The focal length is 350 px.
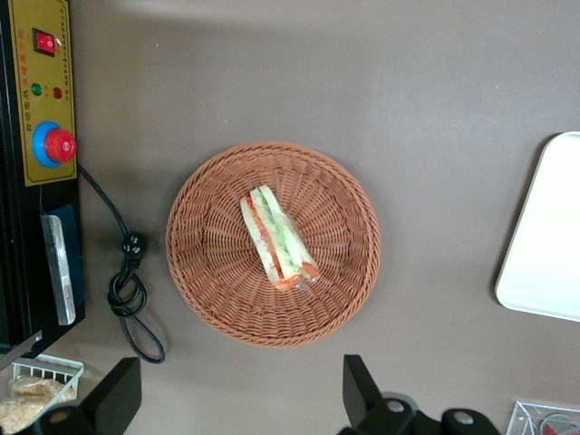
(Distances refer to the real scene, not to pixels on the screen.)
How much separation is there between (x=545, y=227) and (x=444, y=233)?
0.144m

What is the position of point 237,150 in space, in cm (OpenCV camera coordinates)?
(-7.2, -9.5, 46.6)

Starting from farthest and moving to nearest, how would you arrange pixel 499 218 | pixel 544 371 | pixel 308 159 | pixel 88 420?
pixel 544 371
pixel 499 218
pixel 308 159
pixel 88 420

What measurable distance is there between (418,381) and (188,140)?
20.81 inches

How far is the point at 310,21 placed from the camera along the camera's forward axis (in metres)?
0.473

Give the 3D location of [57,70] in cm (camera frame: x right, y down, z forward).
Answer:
(-30.4, -19.7, 45.2)

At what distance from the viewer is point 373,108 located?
49.1 centimetres

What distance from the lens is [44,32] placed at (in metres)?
0.426

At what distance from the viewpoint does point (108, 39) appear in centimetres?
49.0

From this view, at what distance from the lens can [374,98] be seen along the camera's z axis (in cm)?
48.8

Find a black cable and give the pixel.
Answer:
(128,290)

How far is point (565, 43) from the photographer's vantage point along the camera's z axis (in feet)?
1.517

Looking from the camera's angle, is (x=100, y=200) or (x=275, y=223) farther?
(x=100, y=200)

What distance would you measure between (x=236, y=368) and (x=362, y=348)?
21.2 cm

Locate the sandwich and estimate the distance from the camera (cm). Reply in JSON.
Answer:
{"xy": [276, 237], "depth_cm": 45.3}

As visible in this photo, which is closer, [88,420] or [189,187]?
[88,420]

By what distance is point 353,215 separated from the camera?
49.0 cm

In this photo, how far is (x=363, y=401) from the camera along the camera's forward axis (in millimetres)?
117

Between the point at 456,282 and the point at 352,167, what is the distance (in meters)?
0.239
